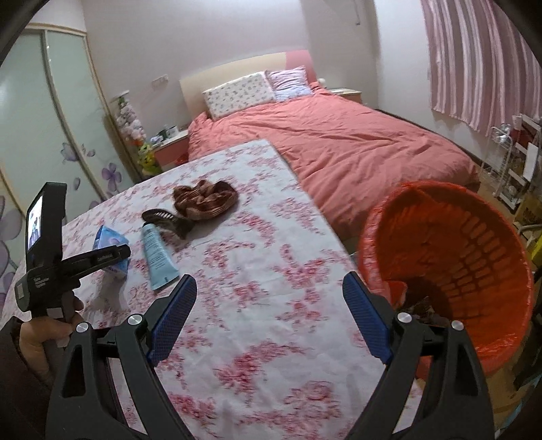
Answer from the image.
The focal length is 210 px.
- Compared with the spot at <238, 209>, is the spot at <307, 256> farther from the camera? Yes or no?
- no
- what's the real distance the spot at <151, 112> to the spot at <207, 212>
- 89.4 inches
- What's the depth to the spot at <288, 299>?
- 6.7 inches
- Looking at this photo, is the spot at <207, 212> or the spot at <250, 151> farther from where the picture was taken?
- the spot at <250, 151>
